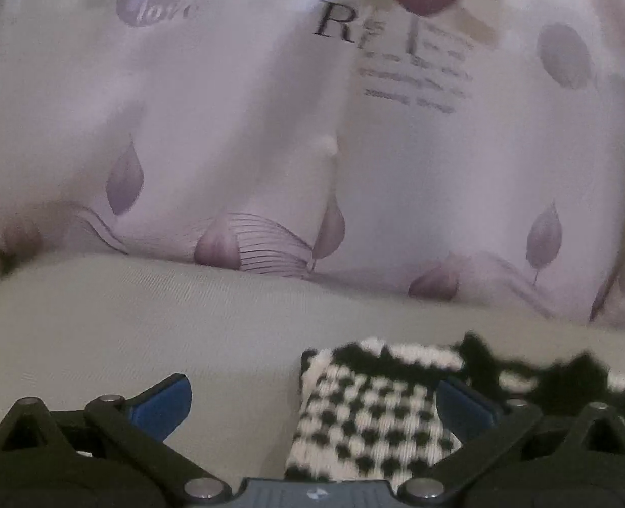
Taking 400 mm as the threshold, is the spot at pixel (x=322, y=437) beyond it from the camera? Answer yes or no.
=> No.
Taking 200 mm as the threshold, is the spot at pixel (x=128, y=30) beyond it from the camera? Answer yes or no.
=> Yes.
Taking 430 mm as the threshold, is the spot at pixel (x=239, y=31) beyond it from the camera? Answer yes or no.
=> No.
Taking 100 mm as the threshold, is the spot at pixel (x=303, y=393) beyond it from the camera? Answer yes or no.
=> Yes.
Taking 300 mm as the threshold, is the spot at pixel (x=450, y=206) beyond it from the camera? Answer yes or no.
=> Yes.
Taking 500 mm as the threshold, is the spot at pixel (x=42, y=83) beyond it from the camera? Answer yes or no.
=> No.
